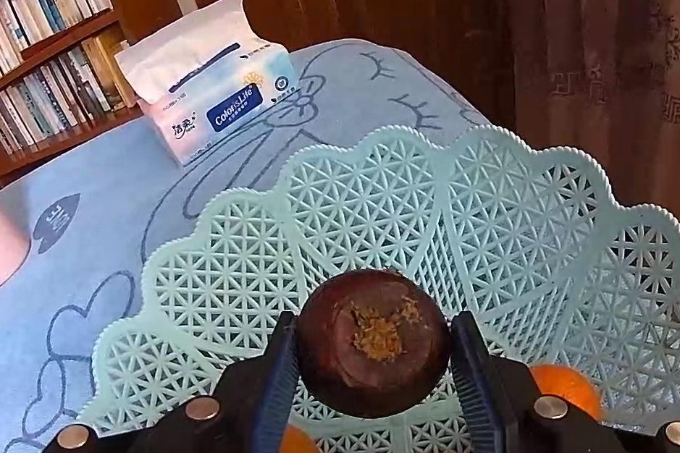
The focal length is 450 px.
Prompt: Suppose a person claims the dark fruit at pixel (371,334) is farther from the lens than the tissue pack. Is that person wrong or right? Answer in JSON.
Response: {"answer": "wrong"}

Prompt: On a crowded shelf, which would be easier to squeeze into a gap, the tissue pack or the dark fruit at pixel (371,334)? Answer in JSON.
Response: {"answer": "the dark fruit"}

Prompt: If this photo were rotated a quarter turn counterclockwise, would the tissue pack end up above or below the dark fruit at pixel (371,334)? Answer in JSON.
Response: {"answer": "below"}

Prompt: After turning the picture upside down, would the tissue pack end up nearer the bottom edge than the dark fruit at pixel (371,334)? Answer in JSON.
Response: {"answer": "yes"}

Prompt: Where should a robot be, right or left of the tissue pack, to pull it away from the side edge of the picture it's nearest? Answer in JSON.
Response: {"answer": "right"}

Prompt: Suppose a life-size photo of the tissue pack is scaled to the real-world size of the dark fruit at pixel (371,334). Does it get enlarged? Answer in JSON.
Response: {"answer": "no"}

